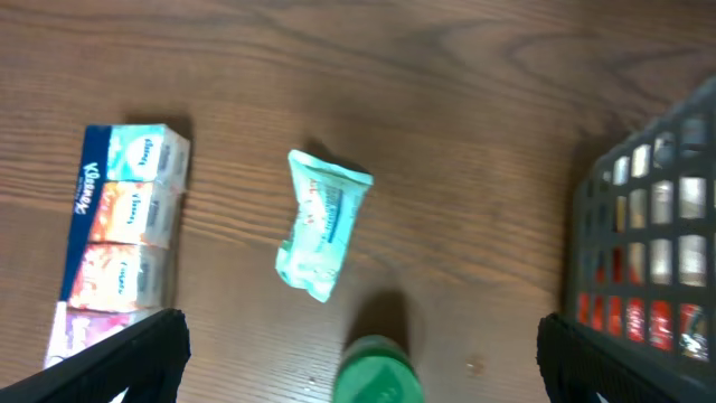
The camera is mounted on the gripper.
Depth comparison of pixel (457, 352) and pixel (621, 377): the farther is pixel (457, 352).
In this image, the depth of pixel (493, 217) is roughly 35.9 centimetres.
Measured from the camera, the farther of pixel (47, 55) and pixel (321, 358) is pixel (47, 55).
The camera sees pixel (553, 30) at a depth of 39.5 centimetres.
